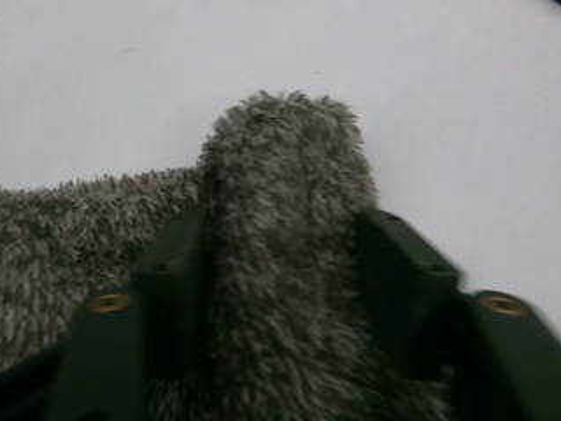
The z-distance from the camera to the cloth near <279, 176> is 87 mm.
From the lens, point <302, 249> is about 90 mm away.
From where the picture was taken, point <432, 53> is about 159 mm away.
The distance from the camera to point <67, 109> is 149 mm.
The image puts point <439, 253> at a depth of 78 mm.
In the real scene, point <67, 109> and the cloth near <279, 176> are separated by 112 mm, point to point.
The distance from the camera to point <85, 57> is 161 mm.
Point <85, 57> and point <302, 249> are 140 mm apart.
